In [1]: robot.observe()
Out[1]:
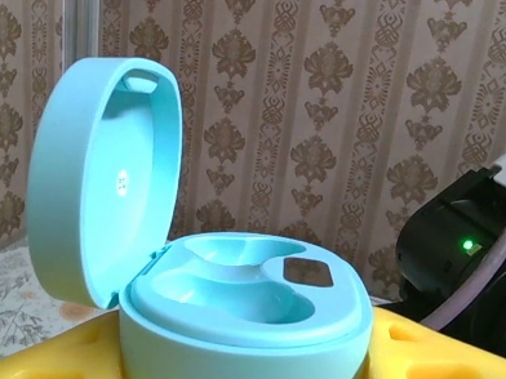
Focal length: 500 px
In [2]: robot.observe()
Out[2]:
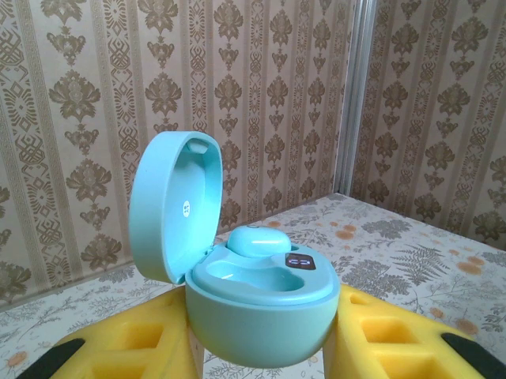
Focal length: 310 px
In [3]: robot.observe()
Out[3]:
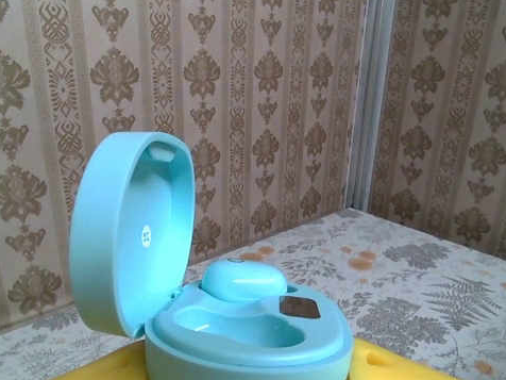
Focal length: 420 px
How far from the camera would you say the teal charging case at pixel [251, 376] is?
Roughly 2.3 in

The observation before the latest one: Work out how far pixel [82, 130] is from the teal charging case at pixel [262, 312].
Roughly 20.3 in

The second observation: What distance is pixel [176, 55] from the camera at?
Roughly 21.5 in

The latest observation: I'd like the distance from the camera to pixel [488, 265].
Roughly 27.7 in

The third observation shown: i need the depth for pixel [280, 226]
Roughly 33.8 in

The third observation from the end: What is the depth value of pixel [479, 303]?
Roughly 8.9 in

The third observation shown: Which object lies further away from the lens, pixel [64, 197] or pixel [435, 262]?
Pixel [435, 262]

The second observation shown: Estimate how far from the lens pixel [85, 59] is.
Roughly 18.1 in

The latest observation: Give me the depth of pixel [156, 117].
Roughly 23.9 in

